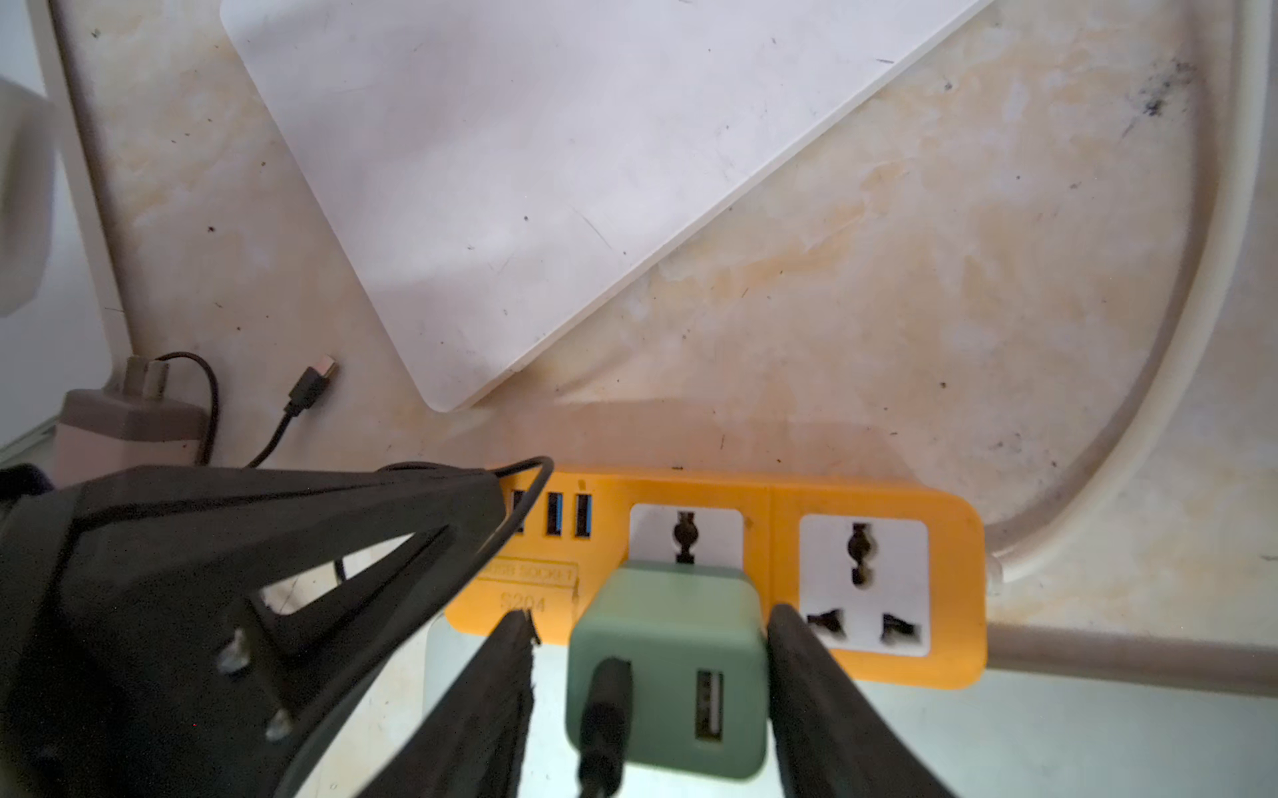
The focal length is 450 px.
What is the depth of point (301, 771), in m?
0.10
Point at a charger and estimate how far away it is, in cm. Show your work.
Position in the image: (671, 619)
Edge pixels: (567, 667), (767, 672)
Size in pixels = sqrt((767 - 567)^2 + (672 - 667)^2) = 200 px
True size: about 3.9 cm
Distance = focal length * true size / size in pixels = 450 * 3.9 / 200 = 8.8 cm
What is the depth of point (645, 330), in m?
0.17
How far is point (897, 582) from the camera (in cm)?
12.5
